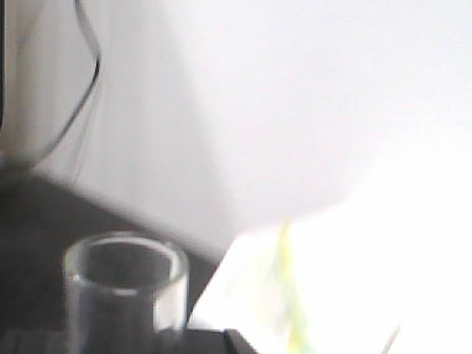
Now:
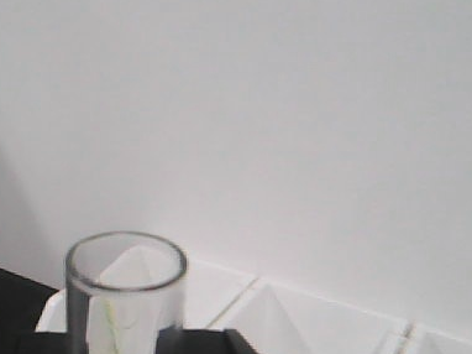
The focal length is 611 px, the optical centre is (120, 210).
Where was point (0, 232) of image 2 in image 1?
[179, 192]
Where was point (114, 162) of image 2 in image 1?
[326, 118]
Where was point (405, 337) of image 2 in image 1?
out of view
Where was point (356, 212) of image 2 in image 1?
out of view
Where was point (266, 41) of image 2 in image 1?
out of view
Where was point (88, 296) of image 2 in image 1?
moved
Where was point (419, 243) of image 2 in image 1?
out of view
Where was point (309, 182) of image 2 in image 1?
out of view
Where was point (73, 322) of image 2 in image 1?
on the gripper
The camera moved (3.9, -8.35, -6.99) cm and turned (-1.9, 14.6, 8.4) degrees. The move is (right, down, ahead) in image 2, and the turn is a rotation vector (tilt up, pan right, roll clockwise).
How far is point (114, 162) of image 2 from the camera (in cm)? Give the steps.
In image 1: (326, 118)
Lens distortion: small
With the camera's turn undone = (326, 118) rotated by (1.9, -14.6, -8.4) degrees = (148, 85)
Parallax in y = 85 - 162 = -77 px
Pixels from centre = 85 - 210 = -125 px
Depth = (focal length * move down - pixels from centre * move ahead) / parallax = (611 * (-8.35) - (-125) * (-6.99)) / (-77) = (-5101.85 - 873.75) / (-77) = -5975.6 / (-77) = 77.6 cm
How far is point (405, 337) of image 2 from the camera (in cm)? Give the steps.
In image 1: out of view, so can't triangulate
Depth by eye ~ 62.4 cm
